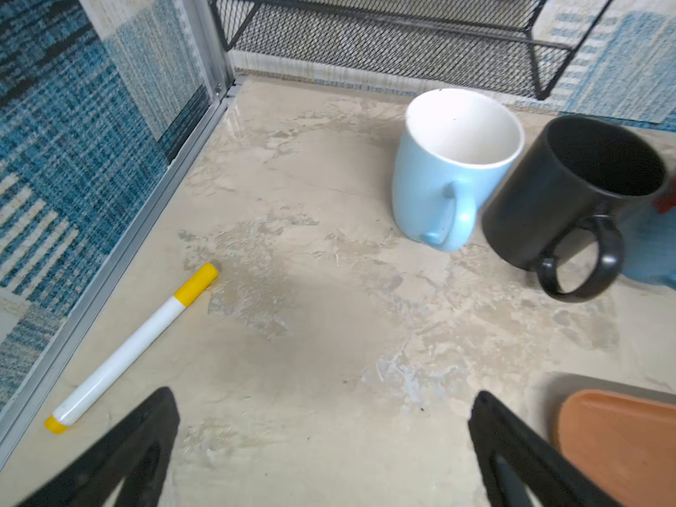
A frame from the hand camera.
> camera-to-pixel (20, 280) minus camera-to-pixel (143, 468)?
15.3 cm
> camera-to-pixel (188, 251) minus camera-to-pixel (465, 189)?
7.9 cm
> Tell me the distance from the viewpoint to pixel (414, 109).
21.4 cm
